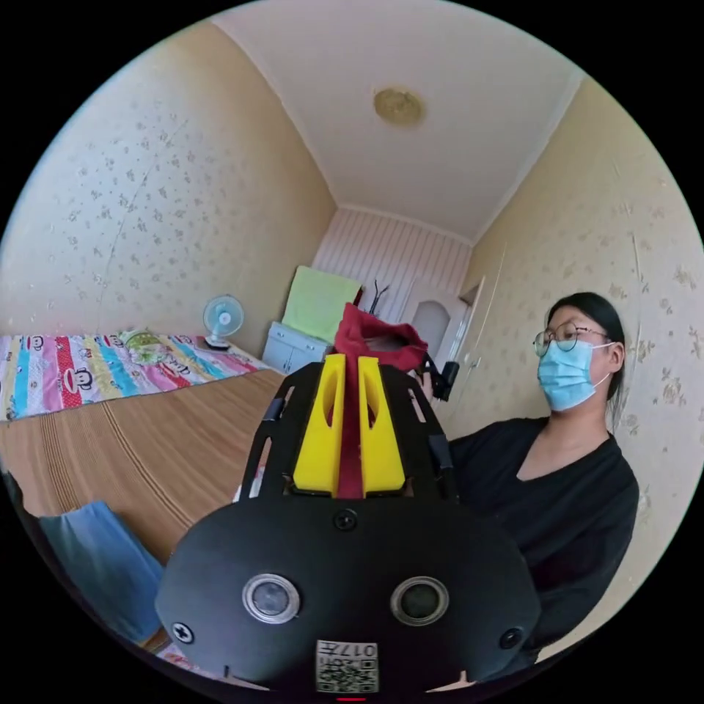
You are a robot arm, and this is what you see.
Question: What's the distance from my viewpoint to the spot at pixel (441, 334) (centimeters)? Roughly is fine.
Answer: 275

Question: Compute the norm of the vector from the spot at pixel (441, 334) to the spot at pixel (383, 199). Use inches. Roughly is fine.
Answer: 88

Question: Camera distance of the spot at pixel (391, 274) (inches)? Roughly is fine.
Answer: 118

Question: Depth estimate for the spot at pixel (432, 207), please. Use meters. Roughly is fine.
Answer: 2.46

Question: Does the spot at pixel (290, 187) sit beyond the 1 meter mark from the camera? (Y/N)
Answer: Y

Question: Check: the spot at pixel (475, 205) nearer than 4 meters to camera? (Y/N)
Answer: Y

